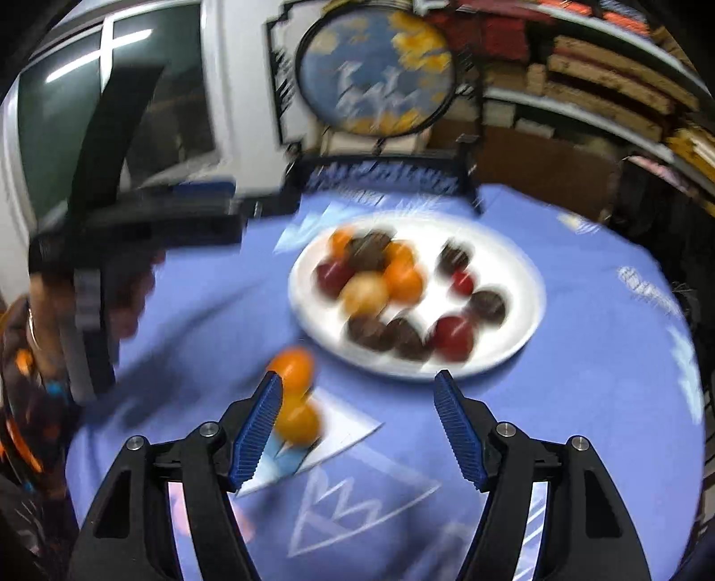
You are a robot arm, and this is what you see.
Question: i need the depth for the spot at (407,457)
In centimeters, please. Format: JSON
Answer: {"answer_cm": 16.3}

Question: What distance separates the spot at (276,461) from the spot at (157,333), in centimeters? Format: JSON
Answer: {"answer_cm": 21.8}

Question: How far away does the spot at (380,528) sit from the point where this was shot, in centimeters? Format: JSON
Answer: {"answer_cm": 12.6}

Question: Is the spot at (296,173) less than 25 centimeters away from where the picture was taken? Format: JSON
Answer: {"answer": false}

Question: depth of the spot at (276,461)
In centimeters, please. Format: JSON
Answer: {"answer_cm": 16.2}

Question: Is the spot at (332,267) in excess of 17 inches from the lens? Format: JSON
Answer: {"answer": false}

